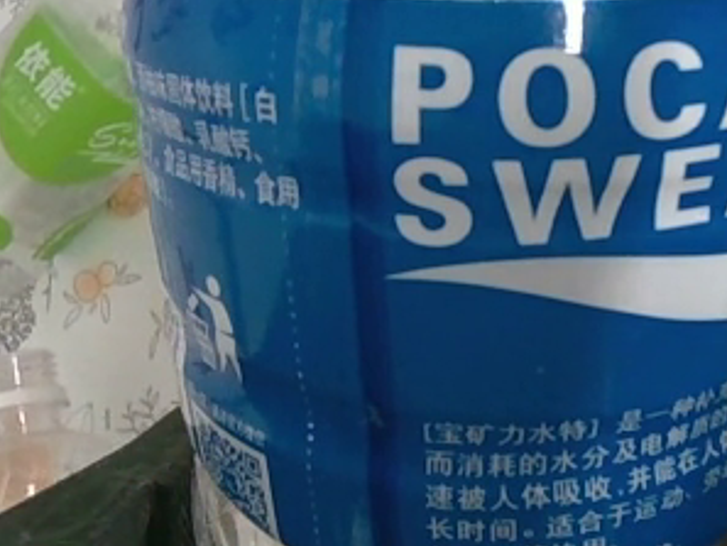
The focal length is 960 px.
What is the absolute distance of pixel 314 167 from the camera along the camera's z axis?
0.061 metres

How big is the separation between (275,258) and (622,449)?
0.088 feet

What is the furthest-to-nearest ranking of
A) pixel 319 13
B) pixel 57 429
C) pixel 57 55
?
pixel 57 429, pixel 57 55, pixel 319 13

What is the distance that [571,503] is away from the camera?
0.216 feet

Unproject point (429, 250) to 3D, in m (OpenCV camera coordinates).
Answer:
(0.004, -0.001, 0.060)

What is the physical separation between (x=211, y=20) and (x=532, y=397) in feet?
0.105

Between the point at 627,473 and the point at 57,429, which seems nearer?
the point at 627,473

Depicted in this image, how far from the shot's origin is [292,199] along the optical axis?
0.204 ft

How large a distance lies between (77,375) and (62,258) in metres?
0.047

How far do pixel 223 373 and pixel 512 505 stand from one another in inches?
0.93

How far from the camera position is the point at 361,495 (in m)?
0.069

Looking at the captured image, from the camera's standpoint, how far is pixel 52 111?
0.332 metres

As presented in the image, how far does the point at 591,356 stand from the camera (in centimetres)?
6.1

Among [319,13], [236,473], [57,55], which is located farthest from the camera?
[57,55]

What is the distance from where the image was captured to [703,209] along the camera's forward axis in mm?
59

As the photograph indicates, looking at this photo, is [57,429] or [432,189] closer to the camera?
[432,189]

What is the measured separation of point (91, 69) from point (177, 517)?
0.258 metres

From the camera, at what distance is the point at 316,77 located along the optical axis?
2.31 inches

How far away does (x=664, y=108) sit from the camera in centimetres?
5.6

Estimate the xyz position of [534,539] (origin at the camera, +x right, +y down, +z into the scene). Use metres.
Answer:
(0.012, 0.019, 0.067)

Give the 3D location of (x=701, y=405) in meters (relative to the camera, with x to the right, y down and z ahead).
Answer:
(0.024, 0.009, 0.065)

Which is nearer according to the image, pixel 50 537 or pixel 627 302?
pixel 627 302
